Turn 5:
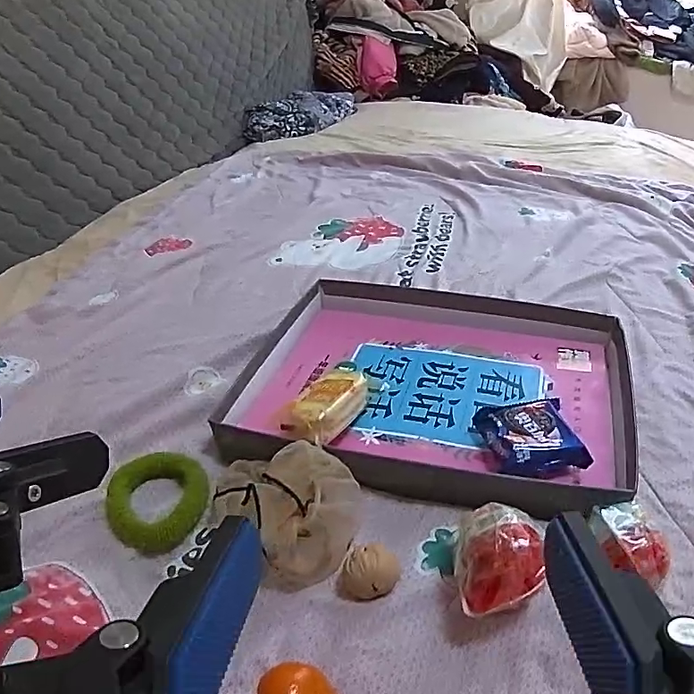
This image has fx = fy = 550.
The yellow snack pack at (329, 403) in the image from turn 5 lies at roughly 381 millimetres from the camera.
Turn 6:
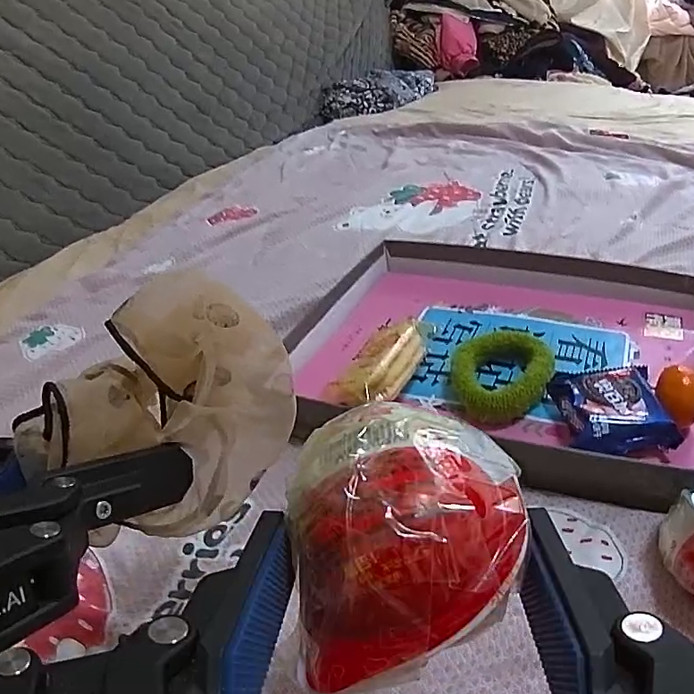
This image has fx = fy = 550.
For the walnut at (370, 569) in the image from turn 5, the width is 32 millimetres.
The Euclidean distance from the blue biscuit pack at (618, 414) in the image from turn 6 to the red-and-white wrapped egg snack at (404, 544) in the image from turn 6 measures 231 millimetres.
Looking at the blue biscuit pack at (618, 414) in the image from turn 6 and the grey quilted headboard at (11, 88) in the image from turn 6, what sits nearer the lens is the blue biscuit pack.
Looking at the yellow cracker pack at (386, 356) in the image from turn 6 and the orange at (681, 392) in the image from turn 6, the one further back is the yellow cracker pack.
